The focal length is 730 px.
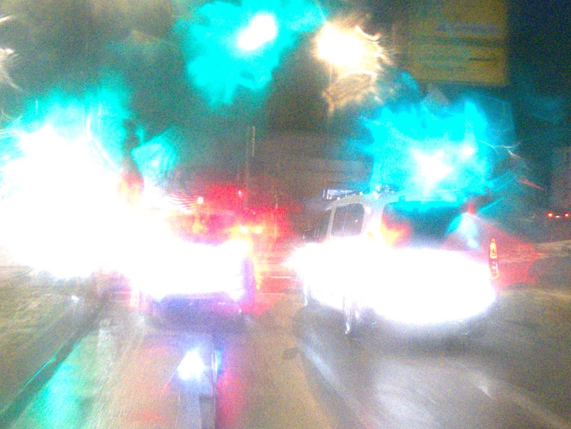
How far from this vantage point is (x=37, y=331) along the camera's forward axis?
27.7 feet

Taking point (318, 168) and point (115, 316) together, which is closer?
point (115, 316)

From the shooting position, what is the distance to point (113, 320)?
34.0 ft

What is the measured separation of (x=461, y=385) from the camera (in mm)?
8288

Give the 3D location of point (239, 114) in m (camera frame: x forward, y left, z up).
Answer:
(57.41, 3.59, 7.42)

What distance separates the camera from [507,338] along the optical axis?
8584mm

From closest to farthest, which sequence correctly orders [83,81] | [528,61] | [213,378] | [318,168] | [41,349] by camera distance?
[41,349]
[213,378]
[528,61]
[83,81]
[318,168]

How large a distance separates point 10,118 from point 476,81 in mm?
21650

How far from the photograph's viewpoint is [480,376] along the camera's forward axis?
7.48 meters

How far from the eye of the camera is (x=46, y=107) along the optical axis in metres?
32.0

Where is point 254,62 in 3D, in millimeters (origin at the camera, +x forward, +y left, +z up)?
(16888, 723, 3347)

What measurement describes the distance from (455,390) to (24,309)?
19.7ft

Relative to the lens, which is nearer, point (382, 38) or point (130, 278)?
point (130, 278)

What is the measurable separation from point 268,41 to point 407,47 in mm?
3177

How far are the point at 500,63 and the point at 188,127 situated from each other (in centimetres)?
4332

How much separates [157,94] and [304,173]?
1330cm

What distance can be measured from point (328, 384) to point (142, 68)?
2216 inches

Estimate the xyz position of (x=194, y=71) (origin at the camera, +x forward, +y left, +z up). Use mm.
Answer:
(58685, 7343, 10971)

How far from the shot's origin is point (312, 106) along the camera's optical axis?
65.9m

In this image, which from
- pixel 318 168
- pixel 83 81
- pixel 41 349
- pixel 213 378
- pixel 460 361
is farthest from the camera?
pixel 318 168

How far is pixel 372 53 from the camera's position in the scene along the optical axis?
55.9 feet

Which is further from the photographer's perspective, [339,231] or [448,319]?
[339,231]

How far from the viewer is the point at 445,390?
26.2 ft
